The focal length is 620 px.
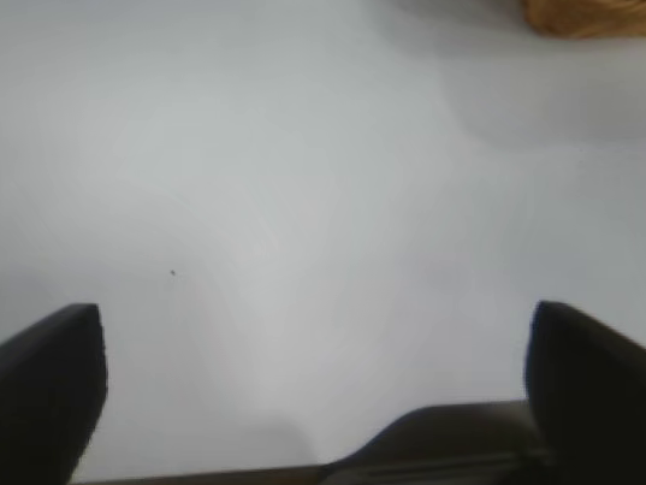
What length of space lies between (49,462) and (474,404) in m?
0.247

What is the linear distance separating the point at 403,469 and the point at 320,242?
0.386ft

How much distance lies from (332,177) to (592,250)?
147 mm

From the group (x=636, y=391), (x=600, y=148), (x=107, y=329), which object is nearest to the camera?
(x=636, y=391)

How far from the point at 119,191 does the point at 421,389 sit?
0.183m

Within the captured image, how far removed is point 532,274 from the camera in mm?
332

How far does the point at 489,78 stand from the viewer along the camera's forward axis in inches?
14.06

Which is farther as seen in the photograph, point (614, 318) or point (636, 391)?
point (614, 318)

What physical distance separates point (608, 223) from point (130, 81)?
274 mm

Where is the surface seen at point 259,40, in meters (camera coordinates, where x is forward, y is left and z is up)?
(0.349, 0.036, 0.115)

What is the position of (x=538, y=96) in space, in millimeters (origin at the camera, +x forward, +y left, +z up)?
(357, -125, 84)

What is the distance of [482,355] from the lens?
0.320m

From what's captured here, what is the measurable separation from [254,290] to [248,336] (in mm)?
23

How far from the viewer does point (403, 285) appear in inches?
12.75

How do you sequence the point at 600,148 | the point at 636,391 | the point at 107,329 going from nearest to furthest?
the point at 636,391
the point at 107,329
the point at 600,148

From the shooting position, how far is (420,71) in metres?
0.354

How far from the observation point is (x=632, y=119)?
36.0 centimetres

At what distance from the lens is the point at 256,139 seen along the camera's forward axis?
1.099 feet

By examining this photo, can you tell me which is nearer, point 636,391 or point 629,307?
point 636,391

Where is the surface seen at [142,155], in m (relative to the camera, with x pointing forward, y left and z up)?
(0.326, 0.095, 0.046)

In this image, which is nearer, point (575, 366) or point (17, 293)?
point (575, 366)

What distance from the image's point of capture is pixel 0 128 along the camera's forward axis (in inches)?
12.66

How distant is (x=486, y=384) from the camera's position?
0.317 metres
